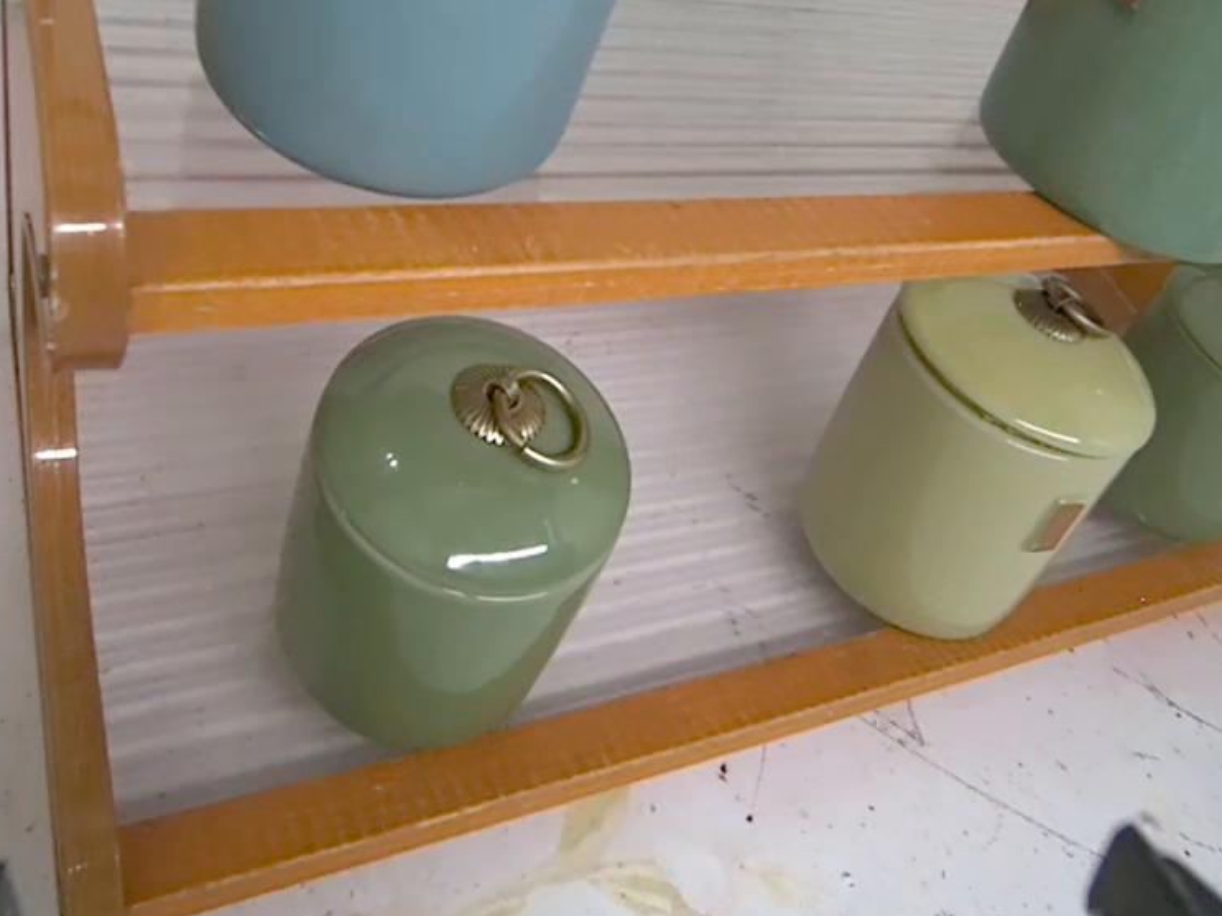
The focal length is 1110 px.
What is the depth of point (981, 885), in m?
0.326
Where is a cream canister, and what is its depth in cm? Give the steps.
Pixel: (972, 451)
Opposite edges: (846, 594), (1077, 296)
Apparent size = √((1077 − 846)² + (594 − 296)²) = 377 px
Physical size ≈ 10.9 cm
Distance from the camera = focal length × physical size ÷ apparent size = 1110 × 10.9 ÷ 377 = 32.1 cm
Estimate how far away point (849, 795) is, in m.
0.333
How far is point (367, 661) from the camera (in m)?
0.251
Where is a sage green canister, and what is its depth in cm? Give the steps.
Pixel: (453, 540)
Opposite edges: (303, 459), (579, 608)
Apparent size = √((579 − 303)² + (608 − 459)²) = 314 px
Physical size ≈ 6.8 cm
Distance from the camera = focal length × physical size ÷ apparent size = 1110 × 6.8 ÷ 314 = 24.0 cm
